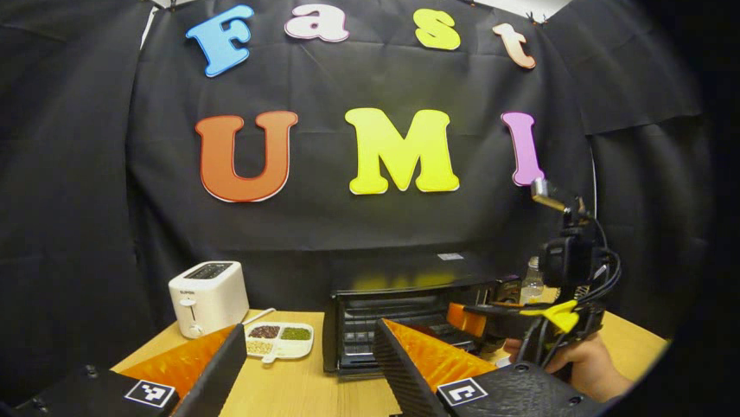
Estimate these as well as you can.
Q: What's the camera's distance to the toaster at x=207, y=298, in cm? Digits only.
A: 42.0
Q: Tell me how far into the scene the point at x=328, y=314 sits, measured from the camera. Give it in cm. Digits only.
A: 37.4
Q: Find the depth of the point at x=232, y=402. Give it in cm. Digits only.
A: 28.4
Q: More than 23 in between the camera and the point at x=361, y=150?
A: Yes.
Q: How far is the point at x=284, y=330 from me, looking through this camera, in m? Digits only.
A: 0.528
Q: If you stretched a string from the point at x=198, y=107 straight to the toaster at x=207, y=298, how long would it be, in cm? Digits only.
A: 63.6
